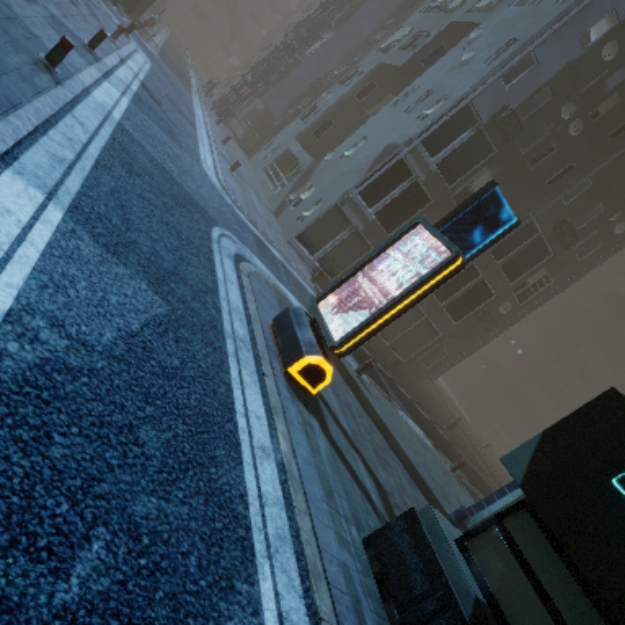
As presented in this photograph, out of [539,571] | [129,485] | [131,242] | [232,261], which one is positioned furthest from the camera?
[232,261]

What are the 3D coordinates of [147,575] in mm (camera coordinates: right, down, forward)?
(-1082, 1709, 3301)

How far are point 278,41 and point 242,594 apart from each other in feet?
195

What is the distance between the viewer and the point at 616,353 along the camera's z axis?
49.7 metres

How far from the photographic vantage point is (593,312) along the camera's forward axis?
50164 millimetres

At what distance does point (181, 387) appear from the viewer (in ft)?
17.7

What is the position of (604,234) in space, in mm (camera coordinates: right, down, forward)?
(13815, -3724, 26163)

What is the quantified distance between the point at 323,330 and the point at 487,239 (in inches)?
232

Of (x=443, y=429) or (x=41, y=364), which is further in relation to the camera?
(x=443, y=429)

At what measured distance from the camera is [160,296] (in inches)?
256

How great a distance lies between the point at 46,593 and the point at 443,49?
94.0 ft

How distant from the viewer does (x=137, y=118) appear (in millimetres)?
12563

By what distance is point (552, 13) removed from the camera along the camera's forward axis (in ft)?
63.7

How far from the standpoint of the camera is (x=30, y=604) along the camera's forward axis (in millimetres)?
2505

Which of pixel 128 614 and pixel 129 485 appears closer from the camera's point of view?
pixel 128 614

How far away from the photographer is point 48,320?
4158mm

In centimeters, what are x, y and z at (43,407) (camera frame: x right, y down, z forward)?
(-187, 66, 347)

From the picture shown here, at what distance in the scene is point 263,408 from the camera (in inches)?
278

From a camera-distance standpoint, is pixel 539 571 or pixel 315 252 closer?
pixel 539 571

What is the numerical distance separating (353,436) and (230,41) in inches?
2767

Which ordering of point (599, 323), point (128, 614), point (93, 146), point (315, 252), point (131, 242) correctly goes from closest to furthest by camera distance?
point (128, 614)
point (131, 242)
point (93, 146)
point (315, 252)
point (599, 323)

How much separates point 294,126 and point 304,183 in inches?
332

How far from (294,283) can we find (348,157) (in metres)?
8.92
